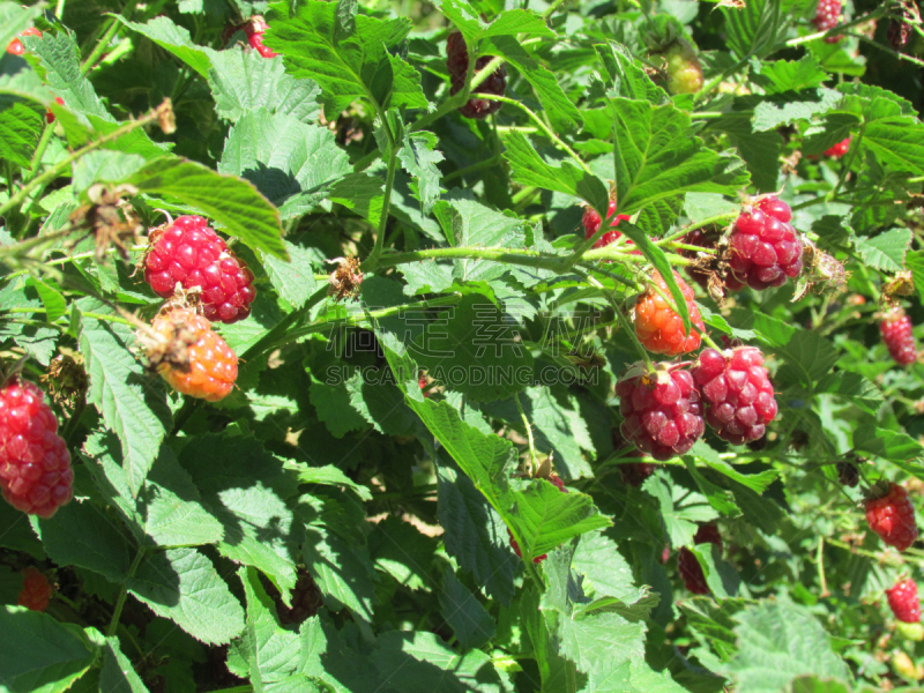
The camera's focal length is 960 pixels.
Longest side of the ripe red raspberry near (200,268) — how long? Answer in centimetres.

2.6 cm

What is the length of the orange unripe raspberry near (194,356) at its widest or tallest, whichever is longer? Answer in centimetres.

2.0 cm

What's the distance from my viewpoint to the ripe red raspberry near (200,268)? Answer in centimetres.

20.1 cm

What is the direct line distance between the ripe red raspberry near (200,268) and the orange unripe raspberry near (194,356)? Answer in centimetres.

2.3 cm

